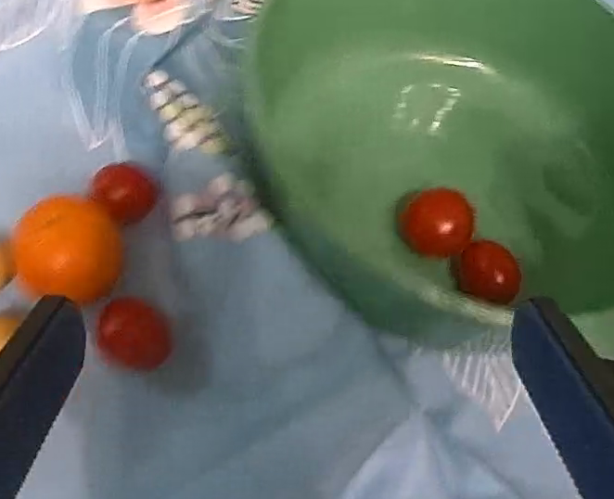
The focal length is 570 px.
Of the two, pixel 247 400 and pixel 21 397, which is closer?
pixel 21 397

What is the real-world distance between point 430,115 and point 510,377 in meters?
0.141

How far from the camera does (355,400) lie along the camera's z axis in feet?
0.644

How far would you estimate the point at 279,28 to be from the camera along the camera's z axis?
0.222m

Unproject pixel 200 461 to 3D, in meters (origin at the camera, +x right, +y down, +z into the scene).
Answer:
(-0.038, 0.080, 0.199)

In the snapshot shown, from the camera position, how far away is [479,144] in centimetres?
28.7

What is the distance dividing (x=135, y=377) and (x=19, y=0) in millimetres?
208

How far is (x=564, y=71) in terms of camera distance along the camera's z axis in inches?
10.93

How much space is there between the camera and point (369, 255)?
0.544 ft

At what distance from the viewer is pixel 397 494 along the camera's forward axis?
0.194m

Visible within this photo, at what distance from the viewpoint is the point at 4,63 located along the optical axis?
26.4 centimetres

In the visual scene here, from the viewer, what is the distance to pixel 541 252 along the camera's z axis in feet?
0.859

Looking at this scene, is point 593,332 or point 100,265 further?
point 100,265

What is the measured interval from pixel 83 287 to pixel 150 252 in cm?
4.0

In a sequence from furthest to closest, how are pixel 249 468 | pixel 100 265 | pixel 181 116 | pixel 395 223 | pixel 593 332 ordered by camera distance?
pixel 395 223, pixel 181 116, pixel 100 265, pixel 249 468, pixel 593 332

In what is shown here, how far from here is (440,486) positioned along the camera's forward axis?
199mm

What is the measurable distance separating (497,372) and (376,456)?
7.0cm

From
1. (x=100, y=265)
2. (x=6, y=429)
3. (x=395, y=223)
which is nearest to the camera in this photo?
(x=6, y=429)

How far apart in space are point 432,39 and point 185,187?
16.2 centimetres

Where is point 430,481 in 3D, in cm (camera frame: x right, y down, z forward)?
(4.5, 8.8, 19.7)

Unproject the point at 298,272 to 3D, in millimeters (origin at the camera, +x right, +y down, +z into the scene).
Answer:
(-3, 8, 211)

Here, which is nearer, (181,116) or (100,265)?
(100,265)

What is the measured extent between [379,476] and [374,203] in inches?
4.85
